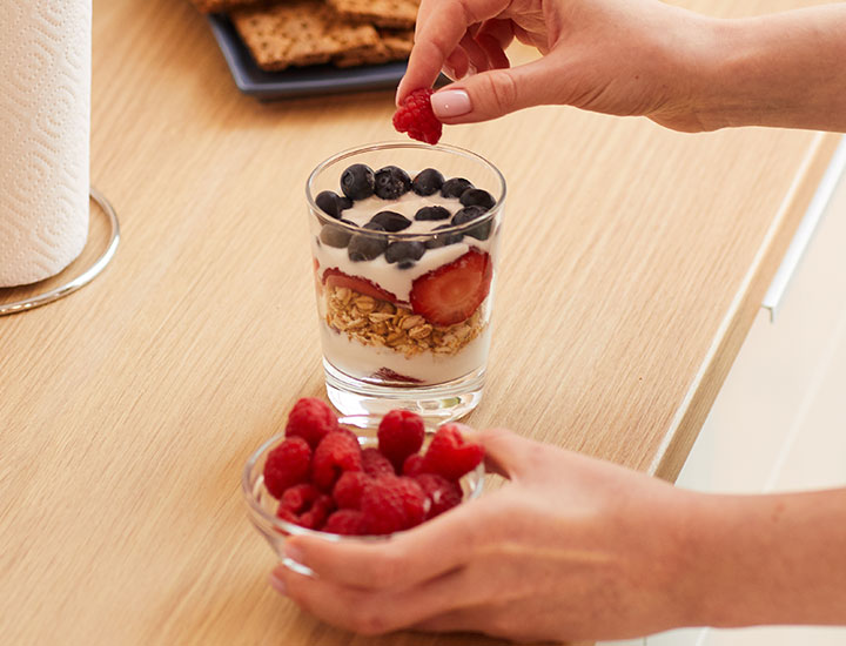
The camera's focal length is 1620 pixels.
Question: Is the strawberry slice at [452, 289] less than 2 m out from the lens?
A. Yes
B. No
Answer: A.

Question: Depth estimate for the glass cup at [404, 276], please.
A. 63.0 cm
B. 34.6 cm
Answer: A.

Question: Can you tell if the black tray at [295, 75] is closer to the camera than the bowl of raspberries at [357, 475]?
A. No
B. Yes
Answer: A.

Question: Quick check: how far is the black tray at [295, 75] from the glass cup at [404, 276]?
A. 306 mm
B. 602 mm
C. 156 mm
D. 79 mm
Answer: A.

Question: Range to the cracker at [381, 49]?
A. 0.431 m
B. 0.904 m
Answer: B.

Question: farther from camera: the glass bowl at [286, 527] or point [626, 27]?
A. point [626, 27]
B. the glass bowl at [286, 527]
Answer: A.

